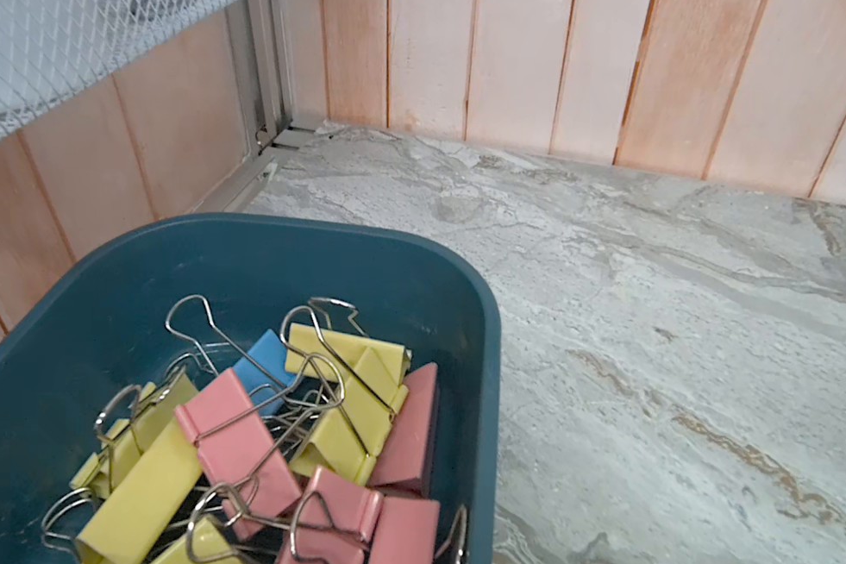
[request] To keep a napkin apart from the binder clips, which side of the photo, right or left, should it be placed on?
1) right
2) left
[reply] 1)
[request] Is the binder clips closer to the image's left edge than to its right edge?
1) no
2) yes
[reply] 2)
